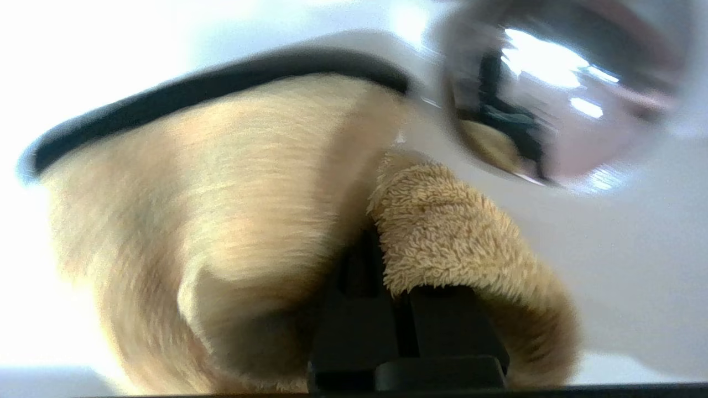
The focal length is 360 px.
dist the spot at 76,57 to the spot at 238,55 (mm): 52
the spot at 48,104 range from camera (mm): 117
distance from camera to the spot at 143,56 (mm): 114
